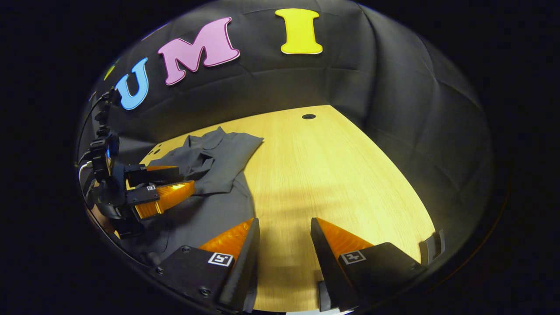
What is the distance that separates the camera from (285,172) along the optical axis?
30.0 centimetres

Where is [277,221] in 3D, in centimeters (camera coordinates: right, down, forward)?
(-0.6, 11.1, 20.9)

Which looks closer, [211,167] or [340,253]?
[340,253]

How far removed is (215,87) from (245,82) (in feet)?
0.431

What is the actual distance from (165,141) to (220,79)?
23.40 inches

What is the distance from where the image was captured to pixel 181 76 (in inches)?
14.68

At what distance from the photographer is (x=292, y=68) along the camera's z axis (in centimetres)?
44.9

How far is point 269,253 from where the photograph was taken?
16.5 centimetres

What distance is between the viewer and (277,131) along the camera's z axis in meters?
0.457

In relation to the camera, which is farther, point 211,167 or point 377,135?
point 377,135

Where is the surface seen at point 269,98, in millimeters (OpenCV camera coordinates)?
(-50, -315, 565)

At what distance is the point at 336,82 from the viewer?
50.5cm

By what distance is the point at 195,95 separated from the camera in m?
0.477

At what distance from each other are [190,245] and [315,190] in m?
0.268

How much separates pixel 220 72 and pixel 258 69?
6.05 inches

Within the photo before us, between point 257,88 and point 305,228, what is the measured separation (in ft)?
1.909

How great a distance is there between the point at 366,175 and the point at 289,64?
20.54 inches

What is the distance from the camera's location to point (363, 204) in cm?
19.9

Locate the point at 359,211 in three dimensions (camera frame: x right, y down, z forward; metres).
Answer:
(0.130, 0.093, 0.191)

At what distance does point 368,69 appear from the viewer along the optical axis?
406mm

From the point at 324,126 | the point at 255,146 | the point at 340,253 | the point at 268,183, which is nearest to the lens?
the point at 340,253

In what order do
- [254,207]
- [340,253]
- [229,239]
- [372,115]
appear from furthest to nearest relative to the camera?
[372,115] > [254,207] > [229,239] > [340,253]

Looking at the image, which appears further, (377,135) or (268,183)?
(377,135)
